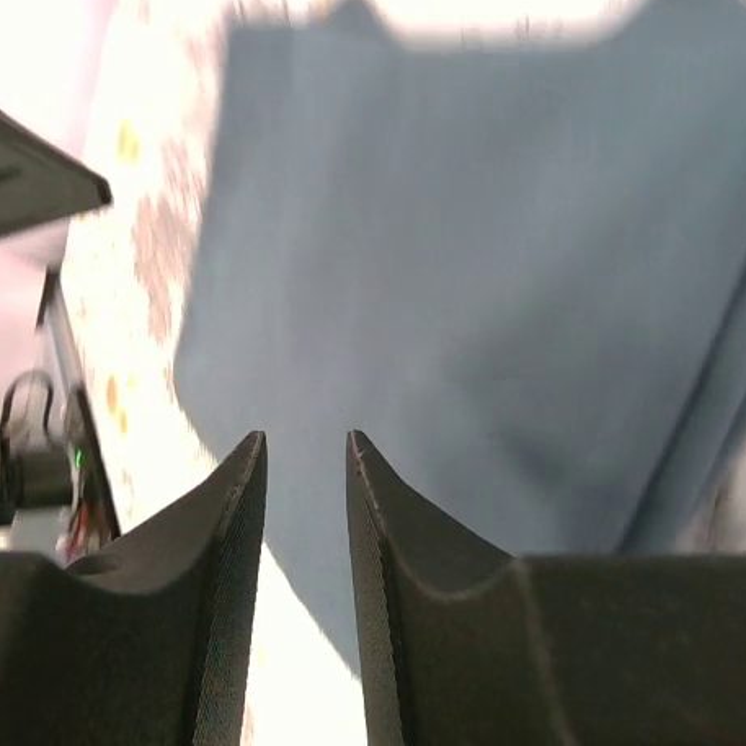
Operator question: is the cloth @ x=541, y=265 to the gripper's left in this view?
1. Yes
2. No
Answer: 2. No
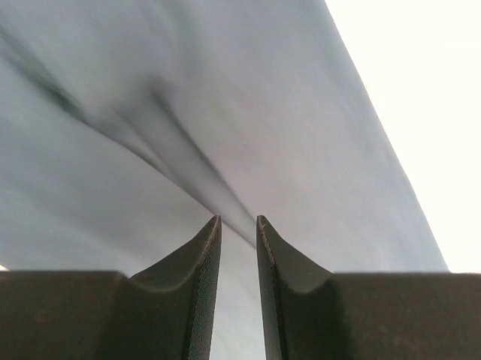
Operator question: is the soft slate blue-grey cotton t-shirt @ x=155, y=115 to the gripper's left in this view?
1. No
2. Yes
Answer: 2. Yes
